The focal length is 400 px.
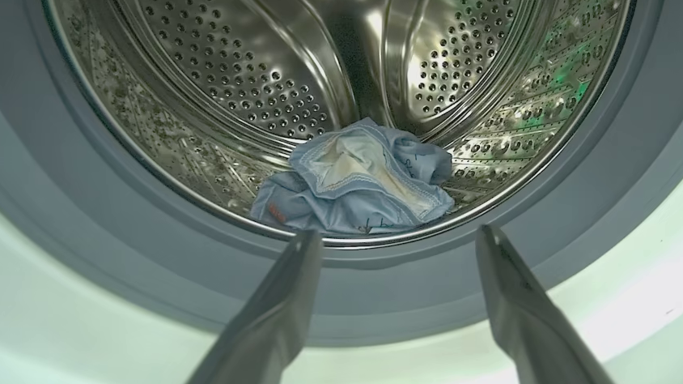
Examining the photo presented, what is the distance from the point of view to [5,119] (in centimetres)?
14.8

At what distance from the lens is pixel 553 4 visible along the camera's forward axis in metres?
0.384

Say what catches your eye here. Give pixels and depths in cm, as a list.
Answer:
- drum (233,65): 44.9 cm
- grey gasket (669,89): 15.9 cm

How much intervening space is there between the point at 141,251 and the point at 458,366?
19.4cm

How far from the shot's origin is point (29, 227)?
6.29 inches

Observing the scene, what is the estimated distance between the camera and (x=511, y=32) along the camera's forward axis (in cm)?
42.2

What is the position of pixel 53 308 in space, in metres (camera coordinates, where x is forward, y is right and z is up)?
(0.182, -0.117, -0.047)

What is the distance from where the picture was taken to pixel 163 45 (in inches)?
17.15

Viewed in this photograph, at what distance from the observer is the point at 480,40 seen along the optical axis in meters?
0.429

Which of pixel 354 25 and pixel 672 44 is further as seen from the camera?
pixel 354 25

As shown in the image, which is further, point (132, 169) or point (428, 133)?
point (428, 133)

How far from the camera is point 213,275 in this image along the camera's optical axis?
207mm

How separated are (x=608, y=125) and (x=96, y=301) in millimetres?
261

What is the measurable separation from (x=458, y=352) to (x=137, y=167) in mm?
212

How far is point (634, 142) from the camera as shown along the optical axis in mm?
177

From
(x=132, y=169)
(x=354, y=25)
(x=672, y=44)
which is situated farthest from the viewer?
(x=354, y=25)

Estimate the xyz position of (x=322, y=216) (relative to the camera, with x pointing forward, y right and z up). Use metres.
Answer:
(0.298, -0.013, -0.018)

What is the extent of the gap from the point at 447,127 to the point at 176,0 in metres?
0.319
